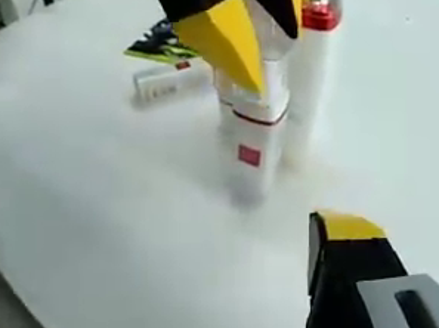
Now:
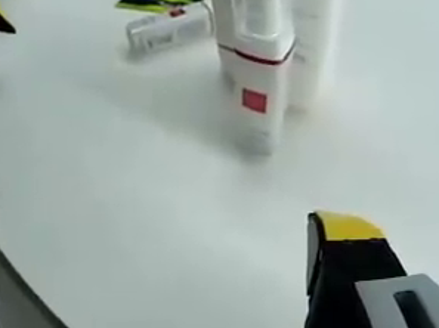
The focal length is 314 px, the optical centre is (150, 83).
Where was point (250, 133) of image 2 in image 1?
[244, 184]
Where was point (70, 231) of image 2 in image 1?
[71, 263]
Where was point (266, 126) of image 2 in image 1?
[259, 178]
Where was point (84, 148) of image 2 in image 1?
[89, 188]
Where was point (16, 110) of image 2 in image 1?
[24, 146]
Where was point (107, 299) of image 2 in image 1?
[103, 327]
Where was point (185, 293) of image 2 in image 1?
[177, 325]
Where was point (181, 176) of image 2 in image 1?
[178, 220]
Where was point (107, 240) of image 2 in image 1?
[106, 274]
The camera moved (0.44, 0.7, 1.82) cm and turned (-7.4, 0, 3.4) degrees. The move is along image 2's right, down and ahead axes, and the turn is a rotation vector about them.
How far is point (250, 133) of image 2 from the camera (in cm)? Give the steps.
Same point in image 1: (244, 184)
Lens distortion: too large to triangulate
Depth by eye ≈ 19.2 cm
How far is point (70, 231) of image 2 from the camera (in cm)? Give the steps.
Same point in image 1: (71, 263)
Lens distortion: too large to triangulate
Depth by eye ≈ 18.6 cm
